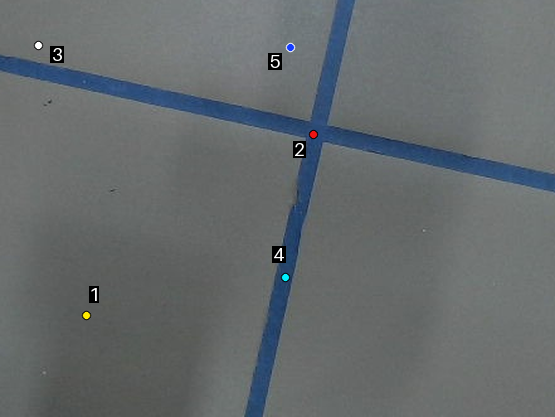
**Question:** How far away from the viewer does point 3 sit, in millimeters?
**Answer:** 337 millimetres

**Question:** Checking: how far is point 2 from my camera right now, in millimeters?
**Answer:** 341 millimetres

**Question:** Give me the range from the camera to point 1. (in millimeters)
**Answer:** 333 millimetres

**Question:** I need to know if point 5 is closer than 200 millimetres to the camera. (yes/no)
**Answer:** no

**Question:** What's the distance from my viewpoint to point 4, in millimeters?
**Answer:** 338 millimetres

